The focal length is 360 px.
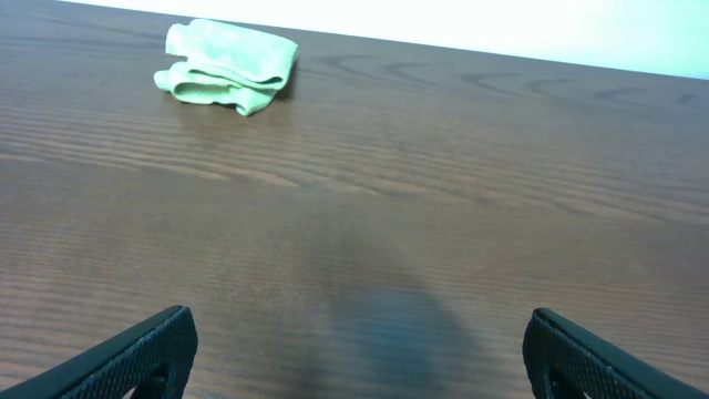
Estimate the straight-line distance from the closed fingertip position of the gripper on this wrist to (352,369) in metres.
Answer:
0.140

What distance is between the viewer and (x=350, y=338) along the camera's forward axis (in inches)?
9.08

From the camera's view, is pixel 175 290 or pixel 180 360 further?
pixel 175 290

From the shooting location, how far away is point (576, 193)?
1.163 feet

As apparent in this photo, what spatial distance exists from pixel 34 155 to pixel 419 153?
0.351 metres

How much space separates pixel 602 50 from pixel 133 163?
686mm

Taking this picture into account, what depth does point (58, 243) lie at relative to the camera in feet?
0.835

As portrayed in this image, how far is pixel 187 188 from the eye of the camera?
30.4 cm

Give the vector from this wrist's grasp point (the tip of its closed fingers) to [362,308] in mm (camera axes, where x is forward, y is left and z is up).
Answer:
(150, -5, -40)

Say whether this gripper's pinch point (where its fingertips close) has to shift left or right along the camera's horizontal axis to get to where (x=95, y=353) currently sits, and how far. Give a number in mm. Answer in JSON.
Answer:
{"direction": "left", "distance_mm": 48}

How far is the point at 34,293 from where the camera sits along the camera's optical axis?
22.8 centimetres

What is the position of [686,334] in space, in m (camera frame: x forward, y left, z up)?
(0.258, -0.237, -0.097)

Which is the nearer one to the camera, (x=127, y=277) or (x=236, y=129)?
(x=127, y=277)

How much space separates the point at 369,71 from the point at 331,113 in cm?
12.0

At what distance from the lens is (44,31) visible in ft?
1.530

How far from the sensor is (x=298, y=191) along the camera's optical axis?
31.6cm

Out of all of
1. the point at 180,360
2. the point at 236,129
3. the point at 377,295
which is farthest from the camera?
the point at 236,129

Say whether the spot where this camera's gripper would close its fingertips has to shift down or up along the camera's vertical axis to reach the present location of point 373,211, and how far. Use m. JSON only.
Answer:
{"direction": "up", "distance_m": 0.025}

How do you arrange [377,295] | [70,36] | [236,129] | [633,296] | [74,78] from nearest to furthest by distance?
[377,295]
[633,296]
[236,129]
[74,78]
[70,36]

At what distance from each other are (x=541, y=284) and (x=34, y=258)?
36.5 centimetres

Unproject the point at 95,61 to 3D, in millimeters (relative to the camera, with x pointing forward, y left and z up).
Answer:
(429, 316, 168)

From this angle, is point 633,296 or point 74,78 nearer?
point 633,296

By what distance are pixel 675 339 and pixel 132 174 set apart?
1.446 feet

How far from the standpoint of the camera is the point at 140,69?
42.8 centimetres

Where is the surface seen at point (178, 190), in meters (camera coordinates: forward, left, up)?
(0.302, 0.150, 0.009)

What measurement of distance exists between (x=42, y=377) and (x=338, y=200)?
10.20 inches

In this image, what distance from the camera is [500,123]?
43.0 cm
